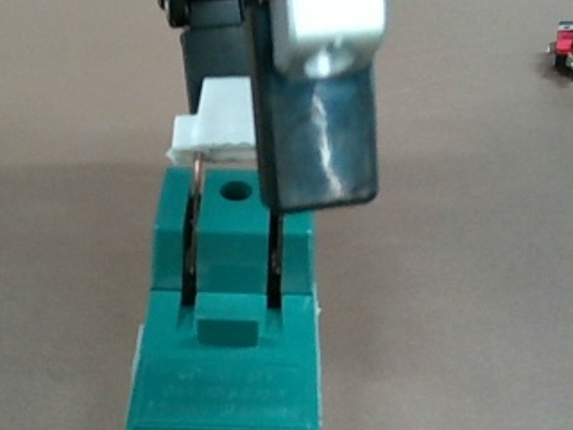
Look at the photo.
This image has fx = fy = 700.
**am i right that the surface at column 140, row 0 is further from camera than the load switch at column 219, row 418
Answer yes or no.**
yes

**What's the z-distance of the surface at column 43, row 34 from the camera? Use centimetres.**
36.2 cm

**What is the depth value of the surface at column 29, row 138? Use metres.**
0.286 m

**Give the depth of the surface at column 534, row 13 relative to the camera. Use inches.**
15.7 in

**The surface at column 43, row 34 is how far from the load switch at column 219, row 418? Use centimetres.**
27.8 cm

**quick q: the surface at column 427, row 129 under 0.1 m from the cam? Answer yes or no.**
no

